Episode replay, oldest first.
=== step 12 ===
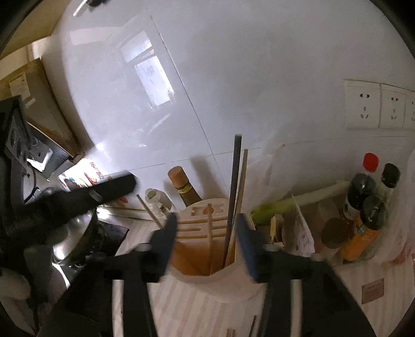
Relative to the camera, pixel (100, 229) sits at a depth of 53.4 centimeters.
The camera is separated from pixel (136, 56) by 20.8 centimeters.
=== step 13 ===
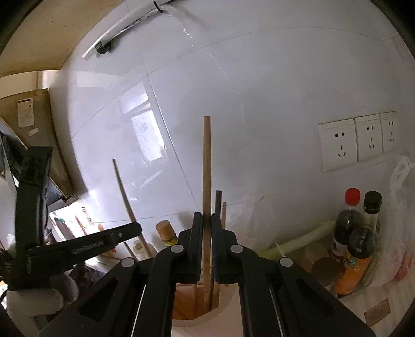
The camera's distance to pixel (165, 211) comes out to 35.4 centimeters.
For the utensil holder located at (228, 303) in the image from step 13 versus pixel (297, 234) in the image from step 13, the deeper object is pixel (297, 234) in the image from step 13.
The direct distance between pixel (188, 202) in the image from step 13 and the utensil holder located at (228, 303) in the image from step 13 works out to 21.7 centimeters.
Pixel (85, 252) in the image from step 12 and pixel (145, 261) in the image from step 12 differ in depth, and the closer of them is pixel (145, 261) in the image from step 12.
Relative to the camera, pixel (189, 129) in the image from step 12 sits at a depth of 29.2 centimeters.
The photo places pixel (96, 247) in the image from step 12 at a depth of 45.4 centimeters.
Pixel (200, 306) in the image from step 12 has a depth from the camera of 28.2 centimeters.
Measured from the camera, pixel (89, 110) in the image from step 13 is 30.4 centimeters away.
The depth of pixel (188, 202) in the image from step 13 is 32.9 centimeters.
